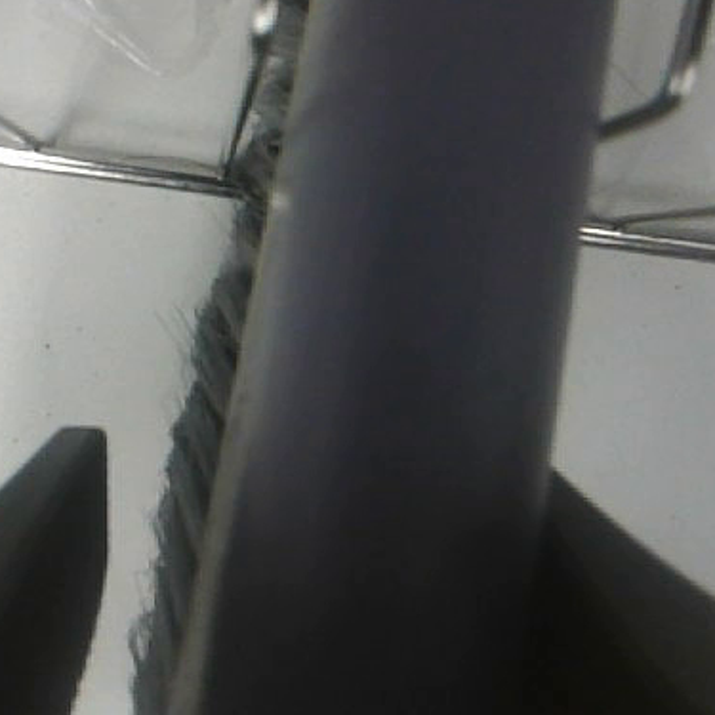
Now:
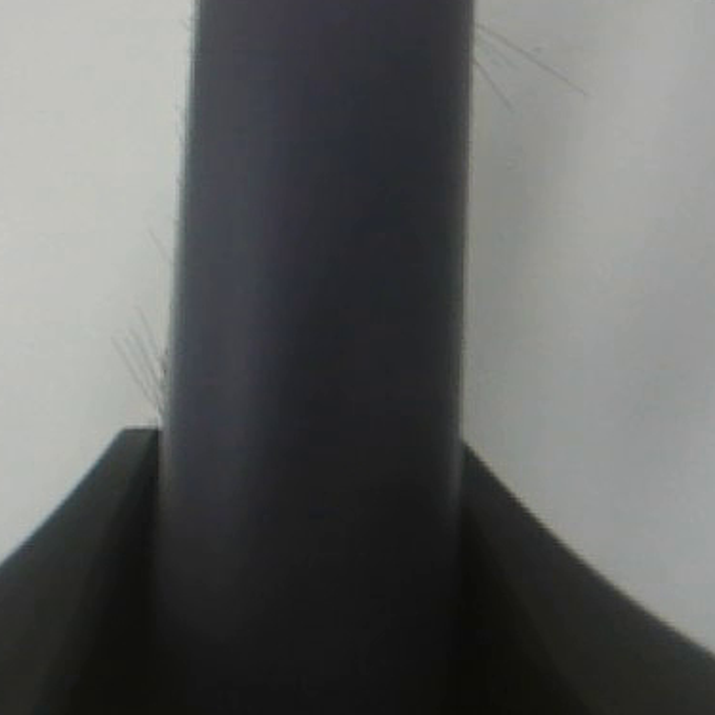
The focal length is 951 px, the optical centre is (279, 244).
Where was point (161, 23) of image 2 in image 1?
out of view
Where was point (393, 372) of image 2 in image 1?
moved
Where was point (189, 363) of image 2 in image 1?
moved
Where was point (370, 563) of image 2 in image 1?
moved
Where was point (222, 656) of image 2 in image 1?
moved
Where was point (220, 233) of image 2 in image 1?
moved
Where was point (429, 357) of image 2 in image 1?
moved
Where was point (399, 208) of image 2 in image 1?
moved
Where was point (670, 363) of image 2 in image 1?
out of view
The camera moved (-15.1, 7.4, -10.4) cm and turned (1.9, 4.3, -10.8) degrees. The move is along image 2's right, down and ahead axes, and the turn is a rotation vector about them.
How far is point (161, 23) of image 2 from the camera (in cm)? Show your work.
Match in image 1: out of view, so can't triangulate
Estimated depth ≈ 27.1 cm
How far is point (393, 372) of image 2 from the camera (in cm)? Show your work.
Match in image 1: it moved, so can't triangulate
Estimated depth ≈ 9.2 cm
